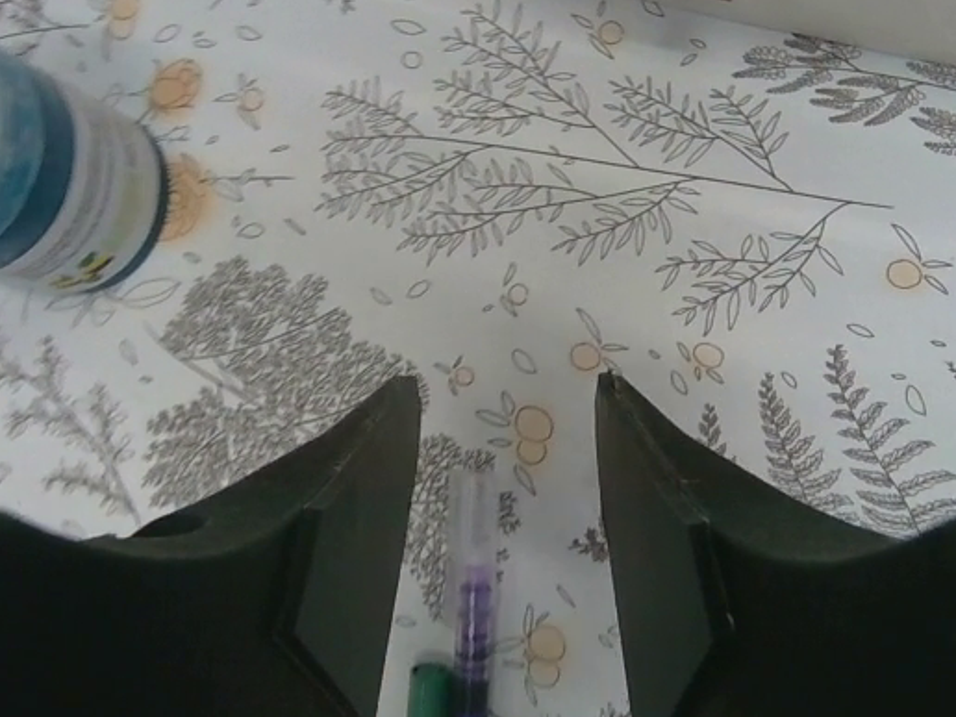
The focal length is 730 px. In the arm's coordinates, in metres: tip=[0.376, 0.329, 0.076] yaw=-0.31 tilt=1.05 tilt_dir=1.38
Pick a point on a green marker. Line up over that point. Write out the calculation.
Green marker: pixel (430, 680)
Going straight down, the gripper lands at: (550, 401)
Offset right in the image ≈ -0.033 m
Offset up in the image ≈ -0.076 m
Image right, in the arm's axes = (cos(yaw), sin(yaw)) = (cos(-0.31), sin(-0.31)) = (0.952, -0.305)
Image up, in the arm's axes = (-sin(yaw), cos(yaw)) = (0.305, 0.952)
Move = offset right × image right + offset up × image up = -0.033 × (0.952, -0.305) + (-0.076) × (0.305, 0.952) = (-0.055, -0.062) m
Goal = tip + move = (0.376, 0.329) + (-0.055, -0.062) = (0.321, 0.267) m
Distance to move = √((-0.055)² + (-0.062)²) = 0.083 m
Lined up before the move (within 0.02 m)? 0.083 ≥ 0.02, so no
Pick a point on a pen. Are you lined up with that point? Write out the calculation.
Pen: pixel (477, 501)
Going straight down, the gripper lands at: (550, 401)
Offset right in the image ≈ -0.022 m
Offset up in the image ≈ -0.028 m
Image right, in the arm's axes = (cos(yaw), sin(yaw)) = (cos(-0.31), sin(-0.31)) = (0.952, -0.305)
Image up, in the arm's axes = (-sin(yaw), cos(yaw)) = (0.305, 0.952)
Move = offset right × image right + offset up × image up = -0.022 × (0.952, -0.305) + (-0.028) × (0.305, 0.952) = (-0.029, -0.020) m
Goal = tip + move = (0.376, 0.329) + (-0.029, -0.020) = (0.347, 0.309) m
Distance to move = √((-0.029)² + (-0.020)²) = 0.035 m
Lined up (within 0.02 m)? 0.035 ≥ 0.02, so no
